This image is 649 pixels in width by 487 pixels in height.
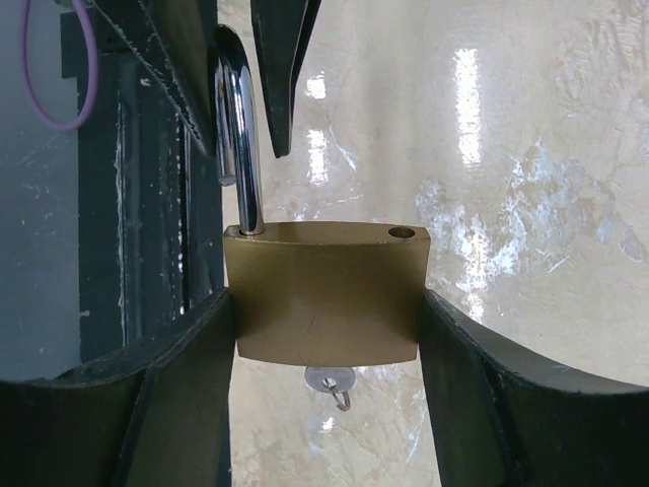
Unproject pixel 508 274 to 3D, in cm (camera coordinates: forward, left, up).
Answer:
(30.9, -13.7, -1.9)

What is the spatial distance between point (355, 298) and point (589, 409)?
8.6cm

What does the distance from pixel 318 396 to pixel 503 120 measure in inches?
10.68

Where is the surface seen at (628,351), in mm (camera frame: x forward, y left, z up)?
(290, -217, -75)

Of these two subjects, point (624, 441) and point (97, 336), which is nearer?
point (624, 441)

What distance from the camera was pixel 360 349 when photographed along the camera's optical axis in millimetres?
140

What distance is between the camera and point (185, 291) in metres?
0.368

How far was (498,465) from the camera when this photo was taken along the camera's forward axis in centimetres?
7.4

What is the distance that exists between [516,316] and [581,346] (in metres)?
0.051

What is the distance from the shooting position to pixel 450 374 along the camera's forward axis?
0.102 m

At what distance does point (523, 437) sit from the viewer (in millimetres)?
64

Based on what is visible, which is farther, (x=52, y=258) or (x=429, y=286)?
(x=52, y=258)

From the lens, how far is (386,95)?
0.332m

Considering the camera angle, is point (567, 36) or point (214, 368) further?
point (567, 36)

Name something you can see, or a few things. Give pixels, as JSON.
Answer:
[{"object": "key", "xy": [328, 380]}]

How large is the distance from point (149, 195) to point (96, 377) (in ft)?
1.122

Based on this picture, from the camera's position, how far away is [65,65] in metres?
0.394

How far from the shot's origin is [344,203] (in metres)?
0.338
